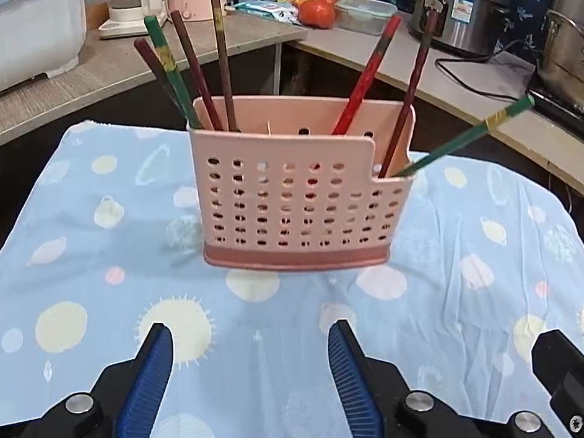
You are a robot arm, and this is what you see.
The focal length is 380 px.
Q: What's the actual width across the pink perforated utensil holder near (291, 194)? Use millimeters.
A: Roughly 178 millimeters.
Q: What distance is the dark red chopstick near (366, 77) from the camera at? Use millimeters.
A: The camera is 286 millimeters from the dark red chopstick near (366, 77).
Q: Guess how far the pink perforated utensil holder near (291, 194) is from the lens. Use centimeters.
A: Maybe 30.5 centimeters.
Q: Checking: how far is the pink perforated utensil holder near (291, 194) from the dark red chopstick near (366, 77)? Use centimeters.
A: It comes to 11.7 centimeters.
